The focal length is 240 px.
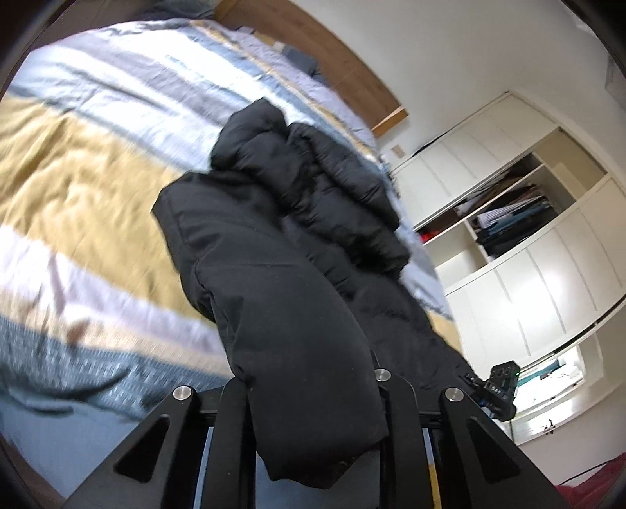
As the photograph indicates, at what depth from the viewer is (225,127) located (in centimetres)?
31.8

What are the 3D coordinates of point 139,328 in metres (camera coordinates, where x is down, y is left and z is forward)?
(0.049, 0.144, 0.150)

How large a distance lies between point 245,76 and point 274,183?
2.388 ft

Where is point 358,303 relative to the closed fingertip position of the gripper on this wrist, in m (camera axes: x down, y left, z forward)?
(0.013, -0.053, 0.177)

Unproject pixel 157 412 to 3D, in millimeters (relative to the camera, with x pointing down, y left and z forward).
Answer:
(48, 52, 55)

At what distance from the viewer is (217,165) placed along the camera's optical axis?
0.29m

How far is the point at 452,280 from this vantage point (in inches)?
83.25

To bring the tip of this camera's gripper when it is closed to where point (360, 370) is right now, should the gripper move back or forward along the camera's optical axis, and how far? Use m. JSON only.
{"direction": "back", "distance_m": 0.047}

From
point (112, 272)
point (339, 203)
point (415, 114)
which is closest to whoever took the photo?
point (112, 272)

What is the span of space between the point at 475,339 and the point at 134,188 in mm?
1809

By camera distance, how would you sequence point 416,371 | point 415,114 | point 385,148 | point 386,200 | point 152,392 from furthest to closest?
point 385,148, point 415,114, point 386,200, point 416,371, point 152,392

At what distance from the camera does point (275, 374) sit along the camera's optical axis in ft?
0.25

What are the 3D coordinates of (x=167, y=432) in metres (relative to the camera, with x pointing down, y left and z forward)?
(0.049, 0.045, 0.048)

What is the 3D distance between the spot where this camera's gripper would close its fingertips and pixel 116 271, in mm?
179

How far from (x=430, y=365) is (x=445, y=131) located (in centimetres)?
256.8

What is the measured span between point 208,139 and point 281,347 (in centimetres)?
39.6

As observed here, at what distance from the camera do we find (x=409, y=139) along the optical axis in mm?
2096

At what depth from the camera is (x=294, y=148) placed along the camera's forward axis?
1.216 feet

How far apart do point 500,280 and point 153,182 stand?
6.031ft

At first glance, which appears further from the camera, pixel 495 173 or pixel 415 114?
pixel 415 114

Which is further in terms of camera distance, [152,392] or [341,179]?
[341,179]

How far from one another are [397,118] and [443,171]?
2.166 feet

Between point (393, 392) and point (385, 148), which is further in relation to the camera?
point (385, 148)

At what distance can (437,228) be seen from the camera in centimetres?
201.4

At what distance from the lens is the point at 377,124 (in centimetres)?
188.4

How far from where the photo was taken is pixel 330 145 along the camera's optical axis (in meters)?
0.39

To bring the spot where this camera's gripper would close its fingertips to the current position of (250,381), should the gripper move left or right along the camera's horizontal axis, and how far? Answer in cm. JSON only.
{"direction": "left", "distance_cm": 2.4}
